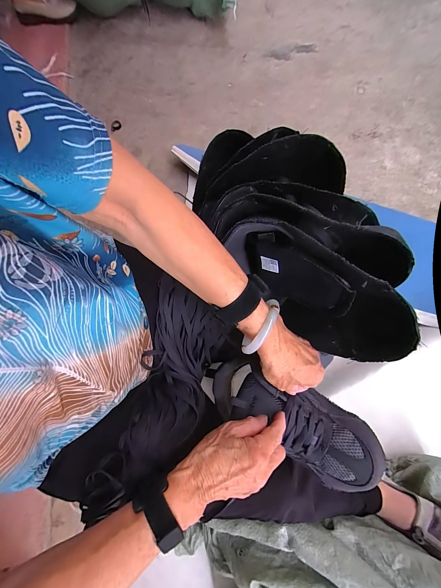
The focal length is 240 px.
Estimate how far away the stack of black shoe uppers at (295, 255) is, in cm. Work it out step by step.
Opposite edges: (225, 130), (407, 356)
Real size ≈ 36.4 cm
Size in the image = √((407 - 225)² + (356 - 130)²) = 290 px
Distance = focal length · real size / size in the image = 240 · 36.4 / 290 = 30.1 cm
